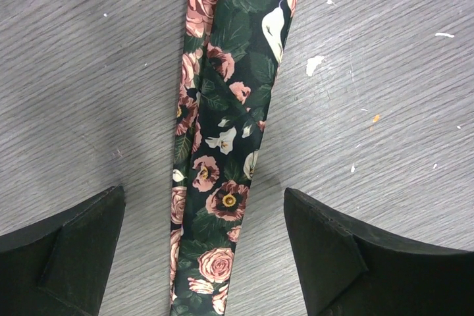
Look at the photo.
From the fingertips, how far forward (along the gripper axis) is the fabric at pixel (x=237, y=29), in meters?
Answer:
0.034m
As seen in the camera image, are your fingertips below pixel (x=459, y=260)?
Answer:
No
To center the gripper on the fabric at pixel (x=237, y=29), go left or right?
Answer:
Right
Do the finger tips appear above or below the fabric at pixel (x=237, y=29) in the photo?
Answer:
Below
